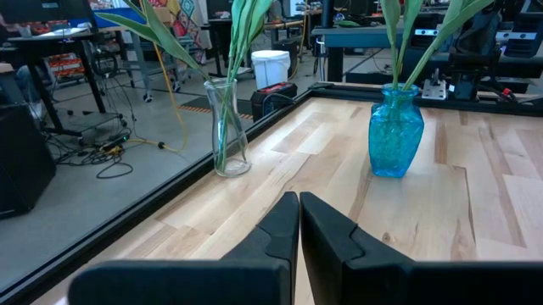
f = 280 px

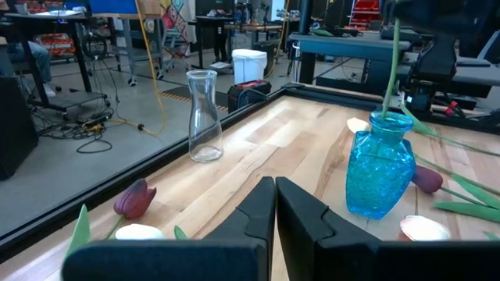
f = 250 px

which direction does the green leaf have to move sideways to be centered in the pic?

left

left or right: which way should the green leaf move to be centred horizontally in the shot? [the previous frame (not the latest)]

right

